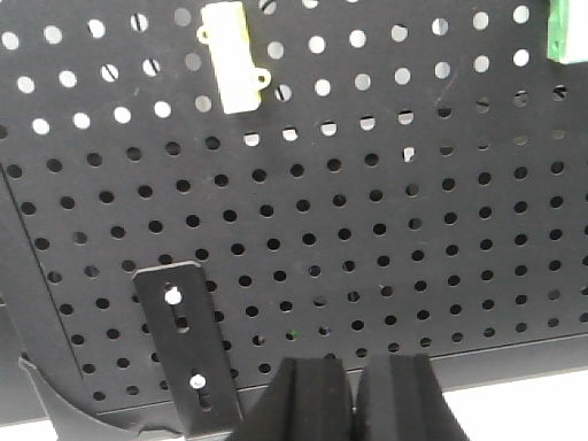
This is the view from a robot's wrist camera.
> Tell me if the black slotted bracket is wider than 0.07 m.
No
> between the green fitting seen at x=574, y=30 and the black slotted bracket which is further from camera
black slotted bracket
> Give the depth of the pale yellow fitting seen at x=232, y=56 relative to the camera. Report lengths in m.
0.201
> How far is the dark pegboard from where the picture was taken? Report lengths in m.
0.251
